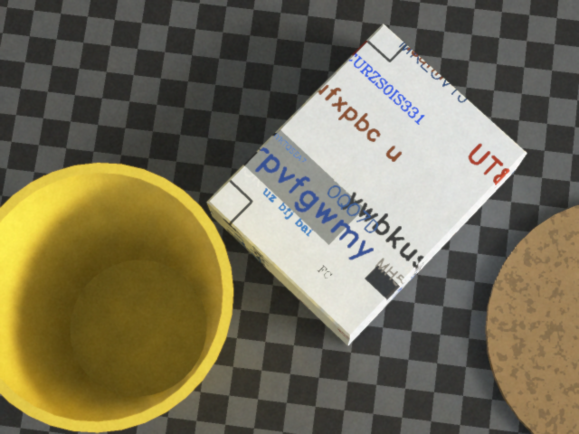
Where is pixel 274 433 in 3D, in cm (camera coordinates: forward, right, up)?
(45.6, -0.5, -7.6)

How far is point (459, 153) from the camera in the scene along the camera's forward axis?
0.444m

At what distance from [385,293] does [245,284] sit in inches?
2.24

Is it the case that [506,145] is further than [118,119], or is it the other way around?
[118,119]

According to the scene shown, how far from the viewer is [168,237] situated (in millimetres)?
426

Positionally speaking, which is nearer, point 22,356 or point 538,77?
point 22,356

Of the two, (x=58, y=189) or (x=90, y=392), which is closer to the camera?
(x=58, y=189)

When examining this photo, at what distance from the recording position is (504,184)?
18.55 inches

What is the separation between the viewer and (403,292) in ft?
1.523

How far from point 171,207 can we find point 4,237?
0.164 feet

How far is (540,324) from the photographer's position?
457mm

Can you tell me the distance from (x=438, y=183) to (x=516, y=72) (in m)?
0.065

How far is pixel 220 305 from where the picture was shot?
38.1 cm

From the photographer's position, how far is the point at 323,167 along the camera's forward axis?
0.444m

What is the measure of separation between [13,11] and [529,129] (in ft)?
0.646

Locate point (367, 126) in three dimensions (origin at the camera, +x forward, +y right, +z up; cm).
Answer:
(44.6, 2.7, 3.1)

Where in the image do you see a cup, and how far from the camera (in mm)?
(108, 297), 462 mm

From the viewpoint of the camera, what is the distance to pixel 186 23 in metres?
0.485
